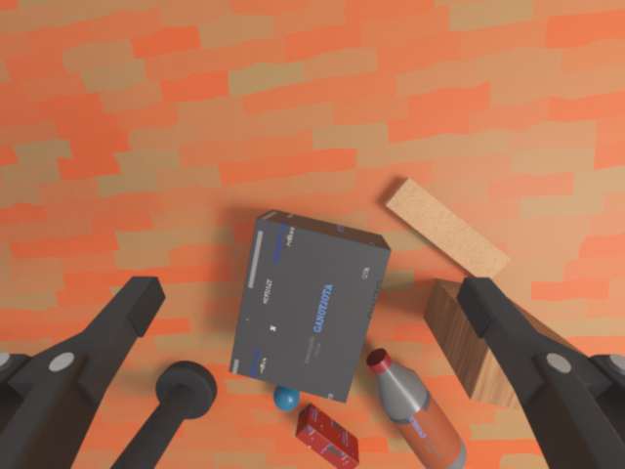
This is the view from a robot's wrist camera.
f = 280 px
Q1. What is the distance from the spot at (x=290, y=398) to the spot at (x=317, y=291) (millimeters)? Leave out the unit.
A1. 185

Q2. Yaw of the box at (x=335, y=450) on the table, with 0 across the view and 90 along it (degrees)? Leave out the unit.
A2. 39

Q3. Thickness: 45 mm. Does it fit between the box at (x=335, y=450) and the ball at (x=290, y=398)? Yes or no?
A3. No

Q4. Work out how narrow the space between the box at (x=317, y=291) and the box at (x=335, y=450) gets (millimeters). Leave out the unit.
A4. 80

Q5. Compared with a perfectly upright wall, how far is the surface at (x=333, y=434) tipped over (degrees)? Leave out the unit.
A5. 0

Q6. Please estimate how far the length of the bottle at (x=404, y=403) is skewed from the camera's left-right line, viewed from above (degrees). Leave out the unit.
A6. 56

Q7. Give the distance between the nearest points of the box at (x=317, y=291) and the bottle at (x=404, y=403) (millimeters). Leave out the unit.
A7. 20

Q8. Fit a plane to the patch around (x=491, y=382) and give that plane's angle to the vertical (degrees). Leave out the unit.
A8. 90

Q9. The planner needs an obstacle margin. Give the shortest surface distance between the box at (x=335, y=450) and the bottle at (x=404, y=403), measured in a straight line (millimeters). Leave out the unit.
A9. 73

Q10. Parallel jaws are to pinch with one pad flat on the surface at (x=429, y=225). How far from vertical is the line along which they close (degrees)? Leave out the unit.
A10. 0

